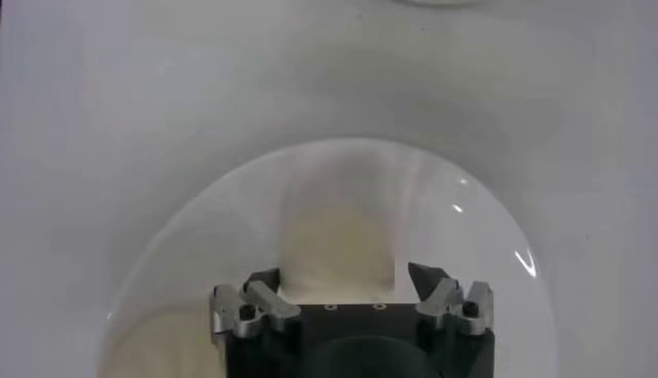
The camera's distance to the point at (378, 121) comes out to 25.1 cm.
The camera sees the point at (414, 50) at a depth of 25.8 cm.
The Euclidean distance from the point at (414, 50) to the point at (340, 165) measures 11.2 cm.
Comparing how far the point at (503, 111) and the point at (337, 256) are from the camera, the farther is the point at (503, 111).
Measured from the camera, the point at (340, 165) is 22.5 cm away.
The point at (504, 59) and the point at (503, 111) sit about 4.3 cm from each other.
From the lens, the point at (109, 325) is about 19.2 cm away.
